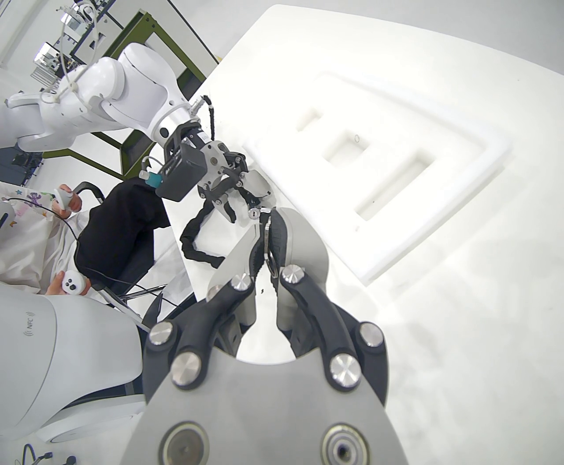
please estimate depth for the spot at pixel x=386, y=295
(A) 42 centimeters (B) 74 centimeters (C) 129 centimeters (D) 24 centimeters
D

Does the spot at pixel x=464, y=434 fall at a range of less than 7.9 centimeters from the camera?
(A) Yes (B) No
B

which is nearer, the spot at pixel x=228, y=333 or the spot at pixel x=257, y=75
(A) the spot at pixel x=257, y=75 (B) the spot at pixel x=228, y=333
B

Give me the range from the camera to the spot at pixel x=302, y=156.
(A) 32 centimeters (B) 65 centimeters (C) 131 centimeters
A

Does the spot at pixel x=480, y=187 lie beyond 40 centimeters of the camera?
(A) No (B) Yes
A

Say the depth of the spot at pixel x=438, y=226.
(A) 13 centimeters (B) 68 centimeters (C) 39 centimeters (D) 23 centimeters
D

